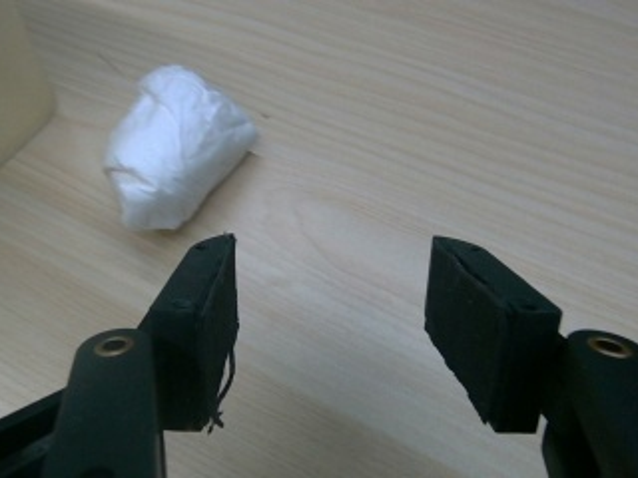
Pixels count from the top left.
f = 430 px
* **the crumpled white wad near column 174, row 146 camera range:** 15.0 cm.
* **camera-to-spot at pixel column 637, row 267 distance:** 18.5 cm.
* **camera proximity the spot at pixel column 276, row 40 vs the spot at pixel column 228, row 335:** The spot at pixel column 228, row 335.
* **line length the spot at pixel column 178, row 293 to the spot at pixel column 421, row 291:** 11.6 cm.
